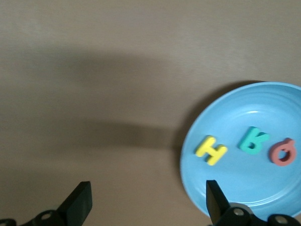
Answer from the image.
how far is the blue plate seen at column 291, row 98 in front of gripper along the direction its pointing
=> About 0.077 meters
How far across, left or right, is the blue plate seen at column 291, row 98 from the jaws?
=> 0.169 meters right
